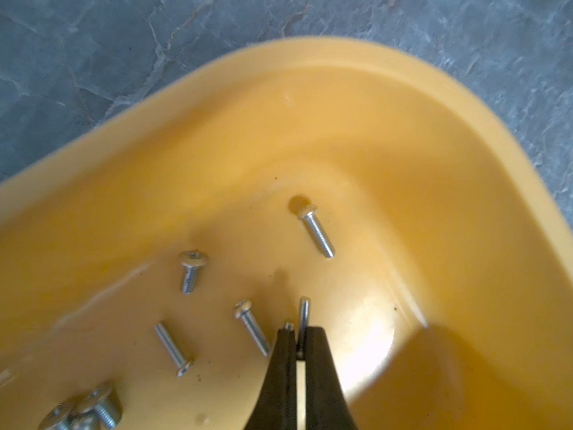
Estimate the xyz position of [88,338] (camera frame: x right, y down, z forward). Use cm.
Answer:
(-8.2, 4.8, 10.5)

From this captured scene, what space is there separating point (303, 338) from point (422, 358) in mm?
61

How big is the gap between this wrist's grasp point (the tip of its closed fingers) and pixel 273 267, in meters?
0.030

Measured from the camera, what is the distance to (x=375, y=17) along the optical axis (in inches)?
4.57

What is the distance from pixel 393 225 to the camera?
0.106 m

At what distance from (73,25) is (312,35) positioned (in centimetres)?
10.8

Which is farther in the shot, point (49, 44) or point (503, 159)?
point (49, 44)

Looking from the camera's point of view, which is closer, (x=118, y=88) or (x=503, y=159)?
(x=503, y=159)

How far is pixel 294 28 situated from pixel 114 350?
0.157 metres

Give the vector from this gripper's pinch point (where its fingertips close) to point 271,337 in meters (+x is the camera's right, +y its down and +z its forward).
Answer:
(-0.011, 0.003, 0.012)

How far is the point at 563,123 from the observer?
12.1 centimetres

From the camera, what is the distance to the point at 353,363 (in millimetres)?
111

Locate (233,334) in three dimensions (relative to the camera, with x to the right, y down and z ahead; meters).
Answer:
(-0.023, 0.049, 0.108)

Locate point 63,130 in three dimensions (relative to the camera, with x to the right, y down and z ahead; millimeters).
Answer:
(-98, -35, 109)

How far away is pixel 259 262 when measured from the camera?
108 mm

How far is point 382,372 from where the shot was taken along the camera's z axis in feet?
0.366

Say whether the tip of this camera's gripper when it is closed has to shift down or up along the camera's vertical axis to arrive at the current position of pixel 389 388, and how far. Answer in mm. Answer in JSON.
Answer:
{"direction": "down", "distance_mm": 28}

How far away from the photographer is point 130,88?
0.111 m

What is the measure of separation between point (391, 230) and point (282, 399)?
0.078 metres

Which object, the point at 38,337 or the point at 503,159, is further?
the point at 38,337

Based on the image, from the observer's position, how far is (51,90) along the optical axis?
109 mm

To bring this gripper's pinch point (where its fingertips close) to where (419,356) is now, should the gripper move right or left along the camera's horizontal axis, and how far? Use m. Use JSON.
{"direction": "right", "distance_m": 0.059}

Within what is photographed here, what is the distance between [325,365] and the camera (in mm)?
74
